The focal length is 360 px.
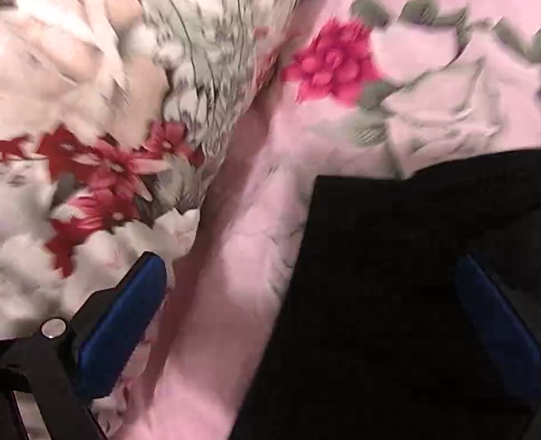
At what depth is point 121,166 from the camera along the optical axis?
108mm

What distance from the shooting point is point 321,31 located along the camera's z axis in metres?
0.203

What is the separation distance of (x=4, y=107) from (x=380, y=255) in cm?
14.6

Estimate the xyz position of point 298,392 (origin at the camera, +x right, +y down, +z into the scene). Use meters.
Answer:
(0.009, 0.066, 0.124)

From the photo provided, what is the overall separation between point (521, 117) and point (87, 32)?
191 millimetres

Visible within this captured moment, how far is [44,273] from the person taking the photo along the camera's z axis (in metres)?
0.093

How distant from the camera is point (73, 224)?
0.099 metres

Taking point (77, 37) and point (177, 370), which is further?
point (177, 370)

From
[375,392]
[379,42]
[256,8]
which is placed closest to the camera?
[375,392]

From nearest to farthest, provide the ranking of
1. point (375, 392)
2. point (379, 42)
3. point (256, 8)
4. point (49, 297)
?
point (49, 297) < point (375, 392) < point (256, 8) < point (379, 42)

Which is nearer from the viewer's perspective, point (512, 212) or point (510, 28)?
point (512, 212)

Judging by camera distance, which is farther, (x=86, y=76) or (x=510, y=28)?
(x=510, y=28)

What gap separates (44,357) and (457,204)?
5.90 inches

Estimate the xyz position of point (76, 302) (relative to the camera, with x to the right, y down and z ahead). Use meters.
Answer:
(-0.062, 0.029, 0.100)

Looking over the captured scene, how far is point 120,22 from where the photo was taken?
0.329ft

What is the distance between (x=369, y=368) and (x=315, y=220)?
0.066 metres

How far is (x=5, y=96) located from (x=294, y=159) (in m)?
0.129

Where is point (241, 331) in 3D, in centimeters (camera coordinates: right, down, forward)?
(-1.3, 4.7, 14.3)

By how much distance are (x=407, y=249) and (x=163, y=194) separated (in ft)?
0.309

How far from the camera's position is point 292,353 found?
0.432ft

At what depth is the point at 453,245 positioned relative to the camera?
12.9 centimetres

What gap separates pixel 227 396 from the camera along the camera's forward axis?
133mm

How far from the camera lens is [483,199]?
0.430ft
